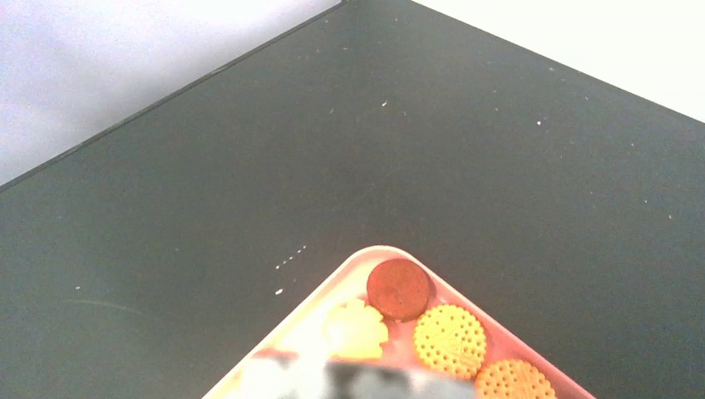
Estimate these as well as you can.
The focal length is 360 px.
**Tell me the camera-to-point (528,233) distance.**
About 28.9 cm.

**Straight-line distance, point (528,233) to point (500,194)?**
I get 4.2 cm.

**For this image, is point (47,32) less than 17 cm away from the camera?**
no

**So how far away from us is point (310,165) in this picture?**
I'd say 34.5 cm.

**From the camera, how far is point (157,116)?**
Maybe 40.0 cm.

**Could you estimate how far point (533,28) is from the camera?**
Somewhere near 43.3 cm.

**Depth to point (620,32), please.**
I'd estimate 37.1 cm.

